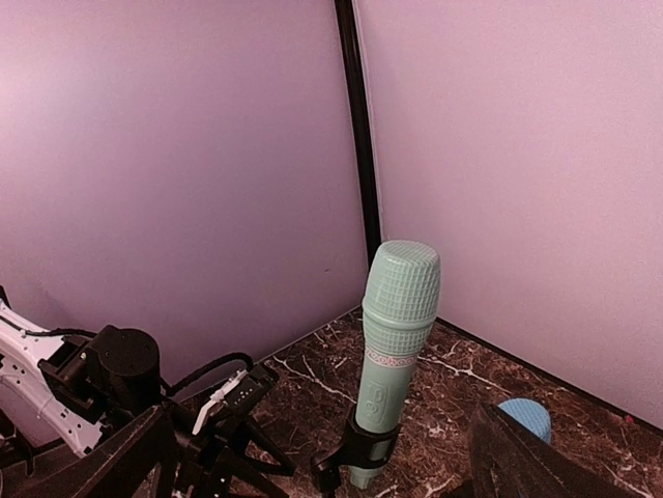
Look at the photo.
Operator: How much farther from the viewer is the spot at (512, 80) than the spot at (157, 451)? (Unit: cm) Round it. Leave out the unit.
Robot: 41
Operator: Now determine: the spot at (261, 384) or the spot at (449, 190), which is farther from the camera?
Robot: spot at (449, 190)
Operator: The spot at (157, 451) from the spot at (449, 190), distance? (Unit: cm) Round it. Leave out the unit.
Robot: 71
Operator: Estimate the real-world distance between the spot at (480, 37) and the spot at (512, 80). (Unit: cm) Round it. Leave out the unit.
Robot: 10
